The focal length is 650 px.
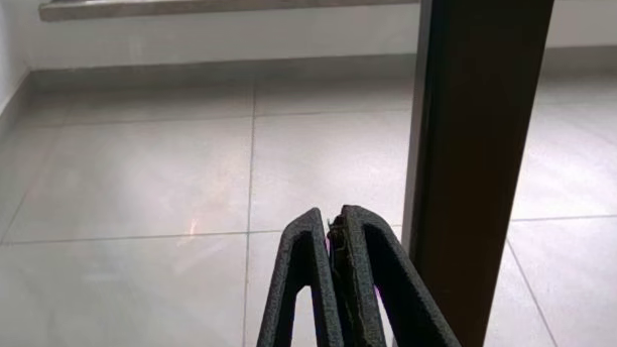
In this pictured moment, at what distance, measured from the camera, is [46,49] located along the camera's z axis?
1.865 metres

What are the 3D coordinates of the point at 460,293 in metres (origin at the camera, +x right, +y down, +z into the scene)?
(0.159, 0.126, 0.686)

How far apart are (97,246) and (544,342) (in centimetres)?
91.6

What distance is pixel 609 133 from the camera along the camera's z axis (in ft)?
5.639

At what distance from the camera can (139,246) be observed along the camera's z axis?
1.375 metres

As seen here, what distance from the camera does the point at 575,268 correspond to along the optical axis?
1349 mm

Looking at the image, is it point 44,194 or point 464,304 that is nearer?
point 464,304

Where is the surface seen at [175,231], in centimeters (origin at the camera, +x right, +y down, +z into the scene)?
(-29.1, 12.8, 141.8)

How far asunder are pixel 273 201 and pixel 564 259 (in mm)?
640

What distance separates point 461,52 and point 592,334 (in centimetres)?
85.6

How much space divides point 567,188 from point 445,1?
1135 mm

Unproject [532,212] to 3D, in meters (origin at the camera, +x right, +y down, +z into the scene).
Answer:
(0.510, 0.091, 1.503)

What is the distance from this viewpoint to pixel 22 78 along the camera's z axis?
1.857m

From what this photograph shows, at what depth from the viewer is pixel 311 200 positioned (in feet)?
4.915

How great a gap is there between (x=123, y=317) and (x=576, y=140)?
1.191 m

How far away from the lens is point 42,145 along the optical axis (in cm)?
165.5

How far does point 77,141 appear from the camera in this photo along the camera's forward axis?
5.468 ft

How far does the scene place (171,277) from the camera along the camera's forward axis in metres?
1.313

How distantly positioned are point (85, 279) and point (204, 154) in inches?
18.20

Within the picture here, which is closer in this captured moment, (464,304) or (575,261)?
(464,304)
